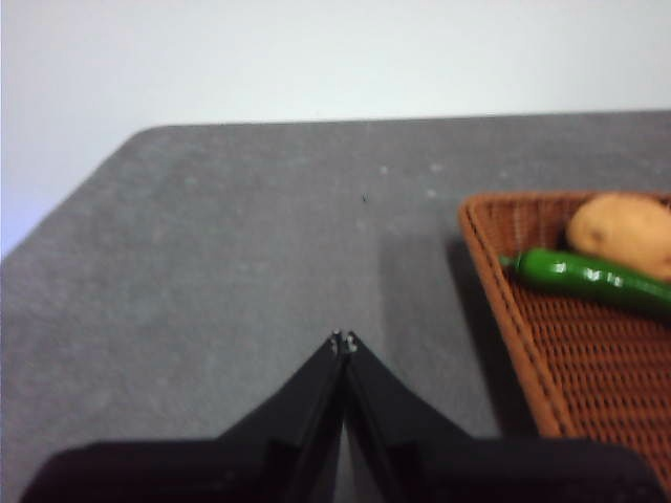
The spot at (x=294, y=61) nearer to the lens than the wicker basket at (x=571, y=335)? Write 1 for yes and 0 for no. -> 0
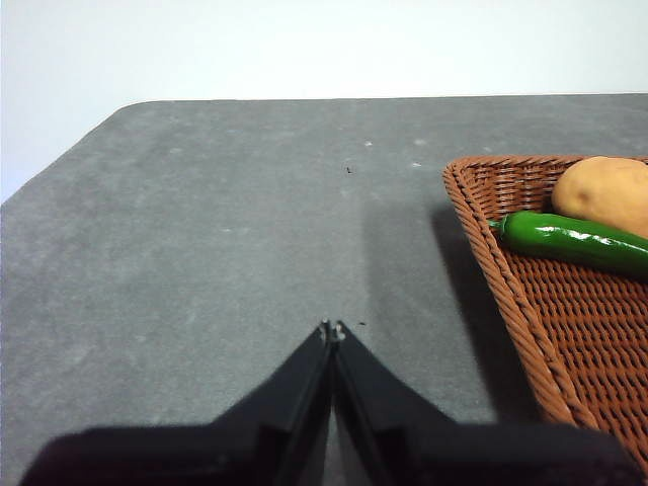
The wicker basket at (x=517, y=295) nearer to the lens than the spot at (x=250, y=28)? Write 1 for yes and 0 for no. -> 1
